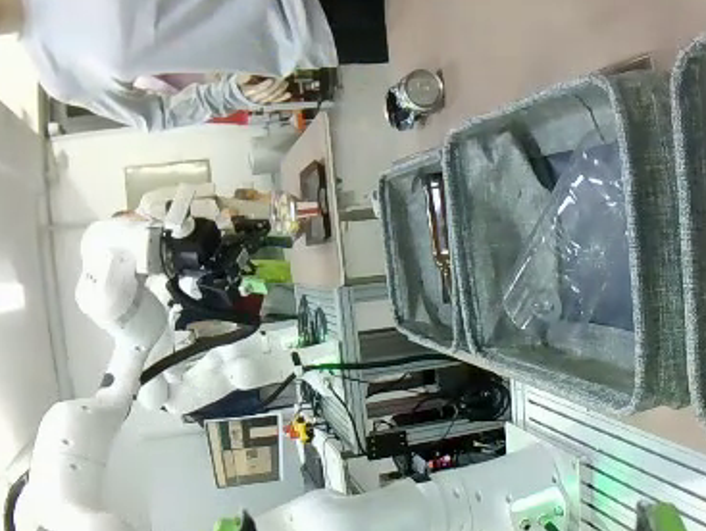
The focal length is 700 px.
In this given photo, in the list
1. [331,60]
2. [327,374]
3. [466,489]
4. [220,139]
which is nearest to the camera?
[466,489]

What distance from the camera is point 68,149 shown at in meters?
5.384

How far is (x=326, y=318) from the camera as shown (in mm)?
2422

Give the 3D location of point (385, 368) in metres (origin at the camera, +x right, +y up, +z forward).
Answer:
(0.107, -0.341, 2.294)

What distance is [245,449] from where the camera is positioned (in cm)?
336.0

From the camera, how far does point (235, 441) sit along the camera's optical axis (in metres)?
3.341

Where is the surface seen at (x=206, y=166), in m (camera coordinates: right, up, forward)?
(-1.183, 0.808, 5.518)

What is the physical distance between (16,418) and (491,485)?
12.108 feet

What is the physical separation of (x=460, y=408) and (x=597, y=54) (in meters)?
2.070

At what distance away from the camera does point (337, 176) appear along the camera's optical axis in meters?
2.273

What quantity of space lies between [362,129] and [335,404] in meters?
1.012

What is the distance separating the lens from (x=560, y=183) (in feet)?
2.015

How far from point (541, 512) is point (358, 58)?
0.782 meters

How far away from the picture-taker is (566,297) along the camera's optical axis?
64.4 centimetres

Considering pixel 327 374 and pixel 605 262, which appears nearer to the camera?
pixel 605 262

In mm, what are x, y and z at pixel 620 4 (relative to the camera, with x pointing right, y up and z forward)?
(211, 218, 513)

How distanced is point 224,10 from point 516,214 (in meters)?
0.634

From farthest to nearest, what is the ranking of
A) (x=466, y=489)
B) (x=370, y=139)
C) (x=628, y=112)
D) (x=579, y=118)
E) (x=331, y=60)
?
1. (x=370, y=139)
2. (x=331, y=60)
3. (x=466, y=489)
4. (x=579, y=118)
5. (x=628, y=112)

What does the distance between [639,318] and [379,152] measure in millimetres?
2226

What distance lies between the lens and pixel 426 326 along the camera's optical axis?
95.3 cm

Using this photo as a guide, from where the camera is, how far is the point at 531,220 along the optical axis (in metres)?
0.655

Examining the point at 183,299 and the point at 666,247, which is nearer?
the point at 666,247

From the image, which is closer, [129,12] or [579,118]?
[579,118]
